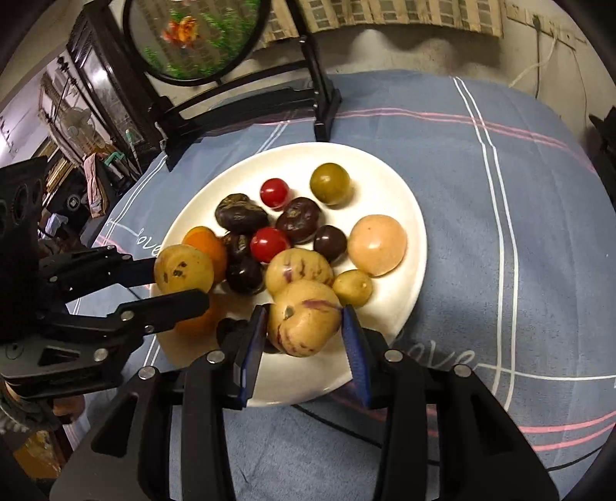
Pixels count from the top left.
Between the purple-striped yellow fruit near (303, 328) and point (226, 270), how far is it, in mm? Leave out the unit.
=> 105
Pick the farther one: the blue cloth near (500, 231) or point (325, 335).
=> blue cloth near (500, 231)
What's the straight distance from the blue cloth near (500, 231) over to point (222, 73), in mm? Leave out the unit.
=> 434
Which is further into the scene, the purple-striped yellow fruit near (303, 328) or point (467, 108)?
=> point (467, 108)
